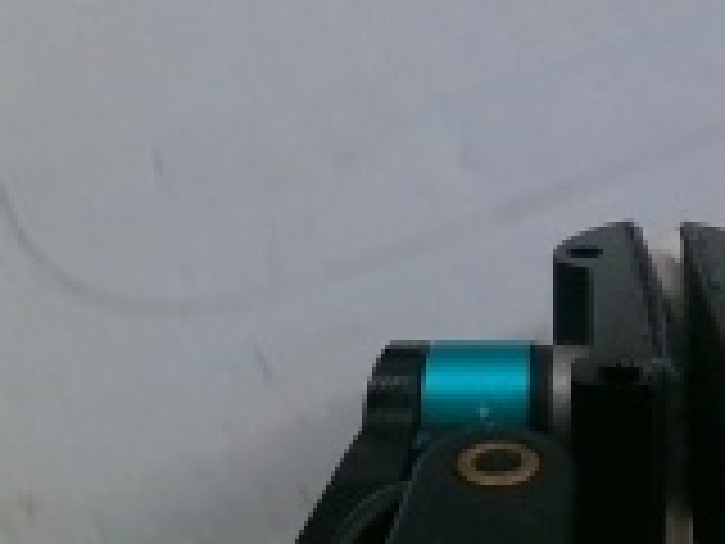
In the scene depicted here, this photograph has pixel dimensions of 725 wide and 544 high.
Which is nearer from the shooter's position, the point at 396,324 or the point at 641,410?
the point at 641,410

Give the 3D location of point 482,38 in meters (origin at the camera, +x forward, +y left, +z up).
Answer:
(0.183, -0.023, 0.044)

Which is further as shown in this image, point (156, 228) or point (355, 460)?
point (156, 228)

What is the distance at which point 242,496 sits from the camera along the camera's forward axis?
133 millimetres

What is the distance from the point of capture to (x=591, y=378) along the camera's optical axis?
0.078 meters

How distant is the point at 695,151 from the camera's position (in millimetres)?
169

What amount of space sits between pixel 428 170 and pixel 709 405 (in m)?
0.088

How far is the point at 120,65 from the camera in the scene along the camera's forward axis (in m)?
0.176

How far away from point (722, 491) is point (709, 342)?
0.014m

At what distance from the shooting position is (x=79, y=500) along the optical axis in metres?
0.133

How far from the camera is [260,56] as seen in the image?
0.178 m

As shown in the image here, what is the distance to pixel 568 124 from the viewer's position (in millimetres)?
171

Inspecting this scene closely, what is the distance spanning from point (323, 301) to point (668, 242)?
0.056 meters

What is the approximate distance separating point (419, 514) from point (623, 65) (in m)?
0.135

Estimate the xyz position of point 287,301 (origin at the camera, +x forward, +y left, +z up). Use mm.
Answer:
(150, 10, -4)

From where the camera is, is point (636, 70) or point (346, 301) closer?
point (346, 301)

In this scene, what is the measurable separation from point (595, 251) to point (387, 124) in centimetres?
7.1

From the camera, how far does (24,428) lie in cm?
13.9

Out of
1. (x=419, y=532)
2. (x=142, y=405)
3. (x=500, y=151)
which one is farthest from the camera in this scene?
(x=500, y=151)

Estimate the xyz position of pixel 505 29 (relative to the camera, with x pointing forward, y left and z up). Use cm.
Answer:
(18.4, -2.7, 4.6)

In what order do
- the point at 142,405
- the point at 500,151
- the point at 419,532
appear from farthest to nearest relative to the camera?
the point at 500,151, the point at 142,405, the point at 419,532

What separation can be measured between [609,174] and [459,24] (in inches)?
1.69

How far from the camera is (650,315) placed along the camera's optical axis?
0.293ft
